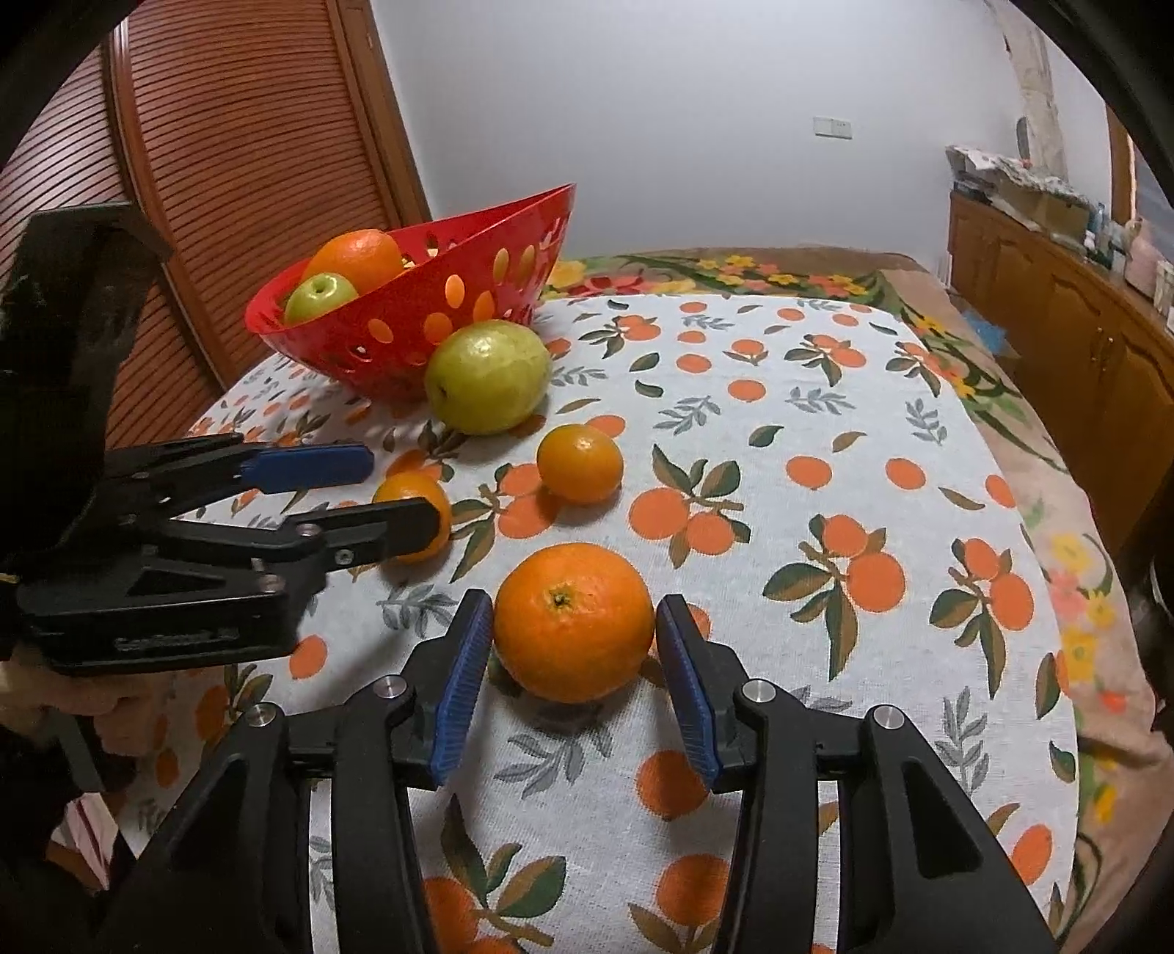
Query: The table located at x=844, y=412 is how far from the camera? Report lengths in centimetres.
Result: ~20.1 centimetres.
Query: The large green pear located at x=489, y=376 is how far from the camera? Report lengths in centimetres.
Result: ~20.1 centimetres.
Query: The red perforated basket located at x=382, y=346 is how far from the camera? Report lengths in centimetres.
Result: ~21.3 centimetres.
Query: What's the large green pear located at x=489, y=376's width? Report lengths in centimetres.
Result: ~6.4 centimetres.
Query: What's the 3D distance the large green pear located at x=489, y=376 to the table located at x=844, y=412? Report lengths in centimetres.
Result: ~17.8 centimetres.
